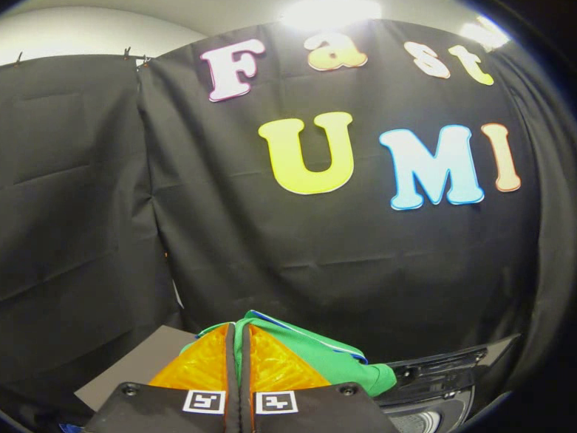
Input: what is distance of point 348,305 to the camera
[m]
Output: 0.855 m
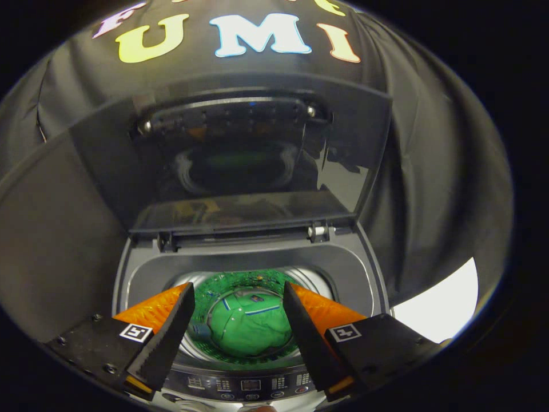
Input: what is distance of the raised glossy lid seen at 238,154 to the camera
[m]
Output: 0.179 m
